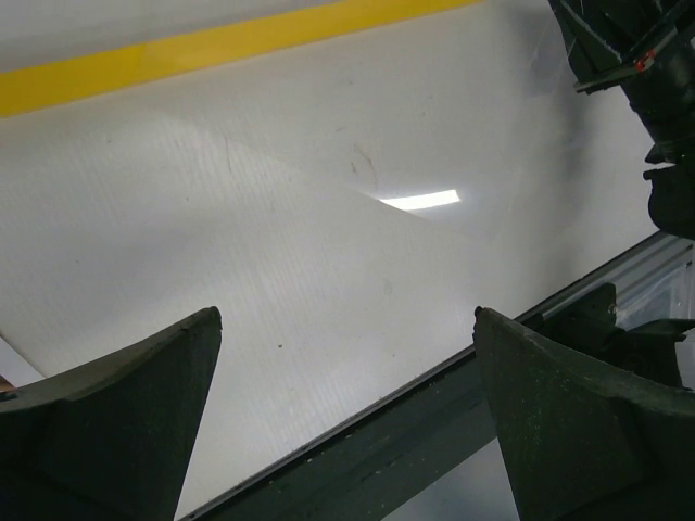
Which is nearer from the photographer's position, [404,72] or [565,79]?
[404,72]

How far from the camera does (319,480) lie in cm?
42.1

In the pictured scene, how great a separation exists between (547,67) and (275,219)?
1.094 feet

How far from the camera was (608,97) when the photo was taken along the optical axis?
1.638ft

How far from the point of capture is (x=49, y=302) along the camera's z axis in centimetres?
28.0

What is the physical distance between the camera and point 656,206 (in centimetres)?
40.4

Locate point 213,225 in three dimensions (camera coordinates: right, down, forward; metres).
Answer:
(-0.103, -0.032, 0.320)

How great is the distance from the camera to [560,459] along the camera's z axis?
0.289 feet

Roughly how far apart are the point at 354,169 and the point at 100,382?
306 millimetres

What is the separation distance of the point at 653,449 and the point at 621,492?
0.043ft

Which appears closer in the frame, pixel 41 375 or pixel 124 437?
pixel 124 437

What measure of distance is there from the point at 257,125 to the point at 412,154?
0.473 ft

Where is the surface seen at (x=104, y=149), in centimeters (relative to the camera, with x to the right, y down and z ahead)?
(-16.0, -7.7, 27.5)

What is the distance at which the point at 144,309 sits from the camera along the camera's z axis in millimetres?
310

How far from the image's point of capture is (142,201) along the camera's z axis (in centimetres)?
29.3

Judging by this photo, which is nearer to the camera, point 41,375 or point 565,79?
point 41,375

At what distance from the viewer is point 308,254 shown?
36.3cm

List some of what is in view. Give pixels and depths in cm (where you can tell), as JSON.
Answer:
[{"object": "glossy clear sheet", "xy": [327, 205]}, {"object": "frame rail", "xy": [434, 404], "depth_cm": 47.4}]
